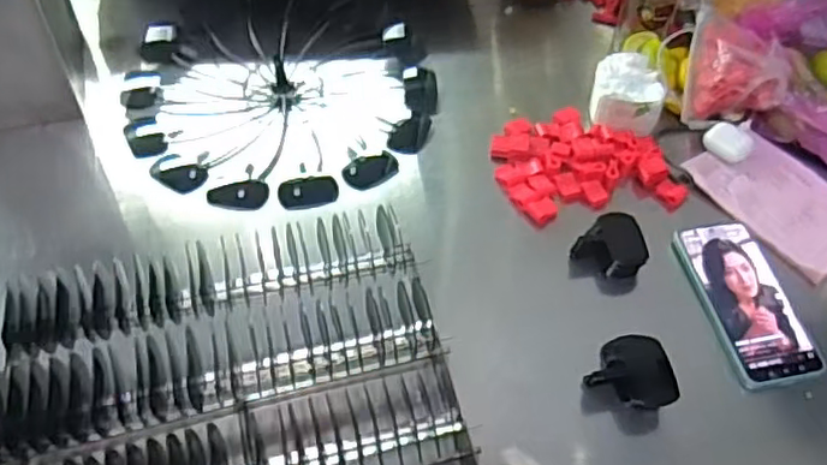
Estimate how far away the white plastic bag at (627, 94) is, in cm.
81.1
